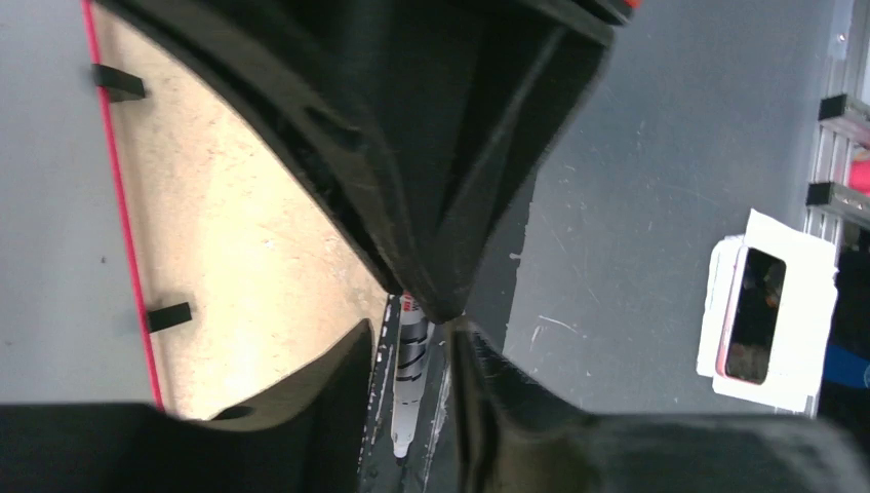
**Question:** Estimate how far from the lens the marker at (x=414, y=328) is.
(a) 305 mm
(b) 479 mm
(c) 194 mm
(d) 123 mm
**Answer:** d

